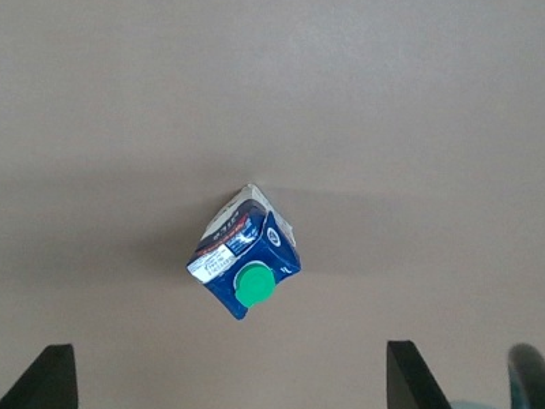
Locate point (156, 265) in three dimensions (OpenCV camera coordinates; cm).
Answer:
(-14.2, 7.3, 64.9)

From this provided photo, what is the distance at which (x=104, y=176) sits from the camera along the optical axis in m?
0.624

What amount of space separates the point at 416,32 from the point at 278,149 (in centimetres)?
21.0

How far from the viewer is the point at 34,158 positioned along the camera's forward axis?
0.617 meters

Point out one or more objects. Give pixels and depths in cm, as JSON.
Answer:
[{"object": "milk", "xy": [245, 254], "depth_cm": 44.3}]

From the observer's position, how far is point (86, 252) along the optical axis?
0.643m

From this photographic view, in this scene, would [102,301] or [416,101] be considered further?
[102,301]

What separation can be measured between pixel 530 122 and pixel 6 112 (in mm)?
621

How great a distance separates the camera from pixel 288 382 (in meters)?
0.687

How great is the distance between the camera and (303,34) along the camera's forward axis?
0.595m

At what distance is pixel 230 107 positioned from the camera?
61.1 cm

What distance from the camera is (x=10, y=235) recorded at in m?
0.635

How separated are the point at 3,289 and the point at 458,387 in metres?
0.584

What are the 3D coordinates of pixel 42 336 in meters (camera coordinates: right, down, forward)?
(-0.285, 0.162, 0.664)

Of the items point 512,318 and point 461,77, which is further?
point 512,318

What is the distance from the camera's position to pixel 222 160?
62.4 centimetres

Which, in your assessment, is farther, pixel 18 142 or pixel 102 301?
pixel 102 301

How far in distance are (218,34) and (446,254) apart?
0.381 meters
